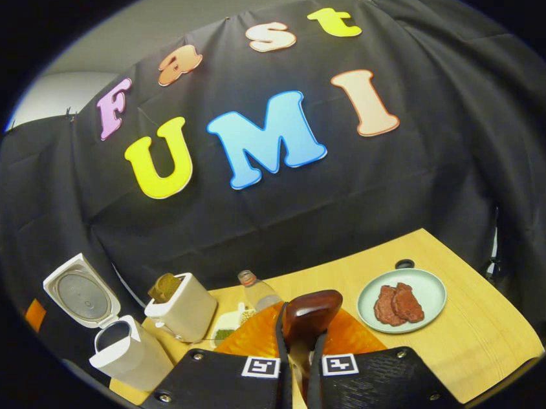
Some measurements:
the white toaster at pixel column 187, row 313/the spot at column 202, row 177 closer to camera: white toaster at pixel column 187, row 313
